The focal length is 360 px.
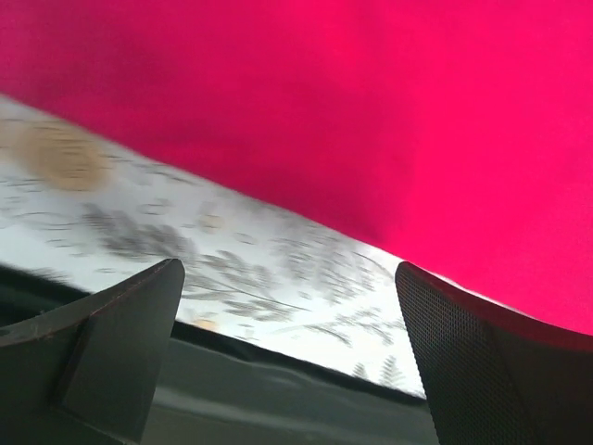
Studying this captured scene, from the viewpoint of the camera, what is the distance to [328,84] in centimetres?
12.1

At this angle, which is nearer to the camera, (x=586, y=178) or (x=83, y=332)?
(x=83, y=332)

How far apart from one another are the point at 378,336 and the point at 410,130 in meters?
0.125

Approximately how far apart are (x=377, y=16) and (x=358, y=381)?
210 millimetres

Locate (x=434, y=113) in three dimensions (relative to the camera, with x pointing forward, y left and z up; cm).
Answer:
(13.2, -5.3, 4.1)

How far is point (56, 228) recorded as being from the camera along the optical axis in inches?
5.67

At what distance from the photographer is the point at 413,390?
0.253 m

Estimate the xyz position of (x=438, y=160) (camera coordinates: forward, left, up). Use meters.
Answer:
(0.144, -0.059, 0.026)

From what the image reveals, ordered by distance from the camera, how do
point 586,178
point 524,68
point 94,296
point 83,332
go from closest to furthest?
point 83,332 → point 94,296 → point 524,68 → point 586,178

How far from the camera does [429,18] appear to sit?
112mm

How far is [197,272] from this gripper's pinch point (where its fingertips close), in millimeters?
44

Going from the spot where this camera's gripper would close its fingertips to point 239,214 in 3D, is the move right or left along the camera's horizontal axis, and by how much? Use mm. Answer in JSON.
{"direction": "left", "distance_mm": 19}

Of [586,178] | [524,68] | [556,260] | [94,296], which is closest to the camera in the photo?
[94,296]

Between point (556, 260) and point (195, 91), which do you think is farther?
point (556, 260)

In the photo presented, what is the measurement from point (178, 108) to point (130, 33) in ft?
0.082

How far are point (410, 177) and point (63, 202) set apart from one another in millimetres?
136

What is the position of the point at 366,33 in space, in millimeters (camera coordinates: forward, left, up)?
(113, -24, 60)

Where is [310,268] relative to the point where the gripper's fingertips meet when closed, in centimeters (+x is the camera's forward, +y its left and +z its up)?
(2.2, -1.2, -0.2)

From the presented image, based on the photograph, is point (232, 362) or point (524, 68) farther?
point (232, 362)

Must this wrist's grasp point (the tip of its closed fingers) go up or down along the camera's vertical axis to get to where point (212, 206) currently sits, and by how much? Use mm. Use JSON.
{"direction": "up", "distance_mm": 26}

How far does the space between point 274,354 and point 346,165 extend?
123mm

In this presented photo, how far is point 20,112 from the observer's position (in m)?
0.117

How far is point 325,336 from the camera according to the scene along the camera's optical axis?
204 mm

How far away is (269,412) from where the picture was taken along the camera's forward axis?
0.818ft

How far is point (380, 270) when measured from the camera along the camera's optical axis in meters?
0.177

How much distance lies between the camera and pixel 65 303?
169 mm
